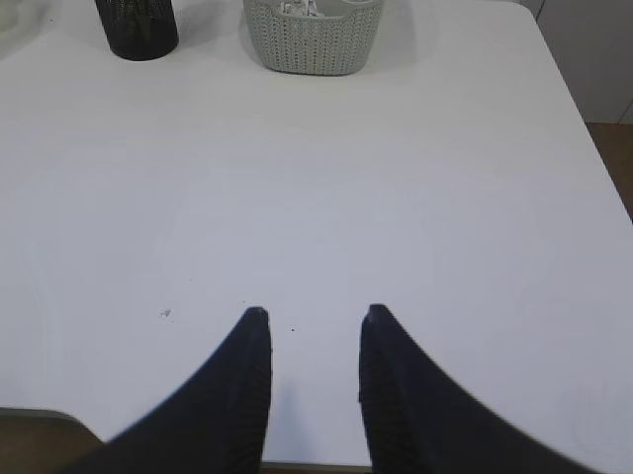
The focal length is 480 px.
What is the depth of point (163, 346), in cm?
34.4
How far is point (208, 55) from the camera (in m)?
0.566
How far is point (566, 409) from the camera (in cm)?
32.5
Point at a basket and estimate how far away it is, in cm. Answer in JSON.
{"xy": [330, 44], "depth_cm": 50.7}
